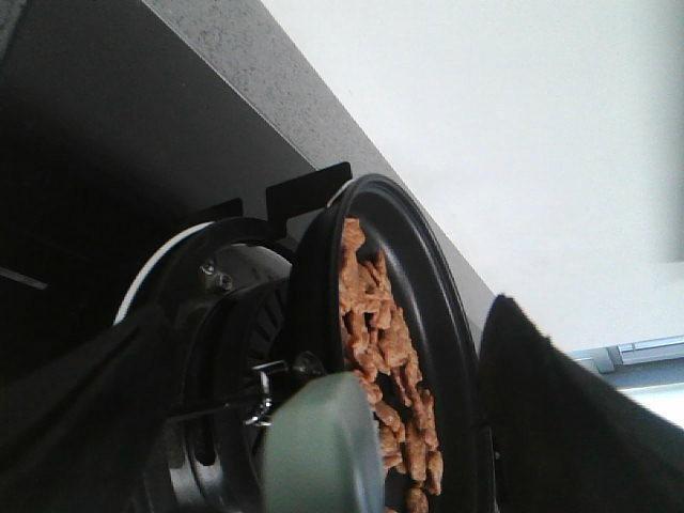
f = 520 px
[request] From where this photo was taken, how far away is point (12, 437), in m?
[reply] 0.063 m
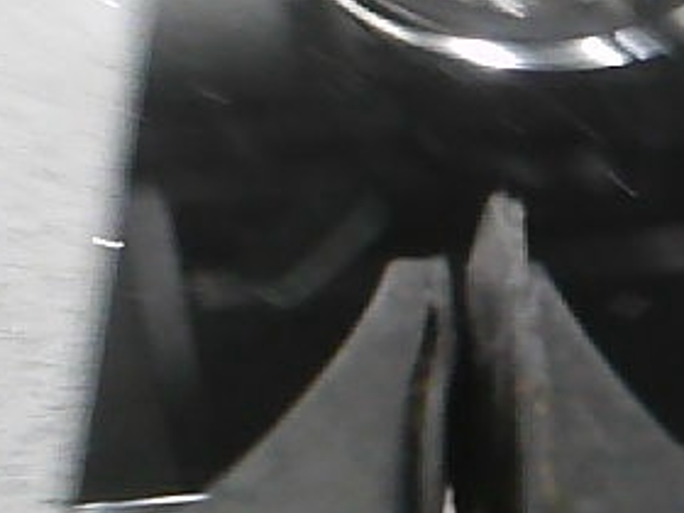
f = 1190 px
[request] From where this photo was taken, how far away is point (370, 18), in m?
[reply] 0.419 m
